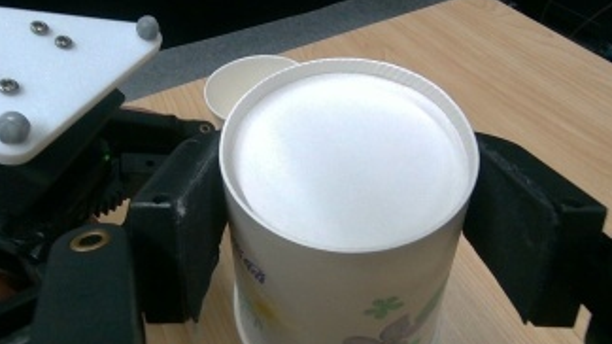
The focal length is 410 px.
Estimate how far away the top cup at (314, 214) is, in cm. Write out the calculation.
Physical size ≈ 4.6 cm
Edge pixels: (229, 214), (465, 214)
Size in the image = 465 − 229 = 236 px
Depth = focal length × physical size / size in the image = 410 × 4.6 / 236 = 8.0 cm
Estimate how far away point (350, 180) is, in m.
0.082
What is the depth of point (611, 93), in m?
0.377
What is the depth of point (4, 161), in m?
0.094
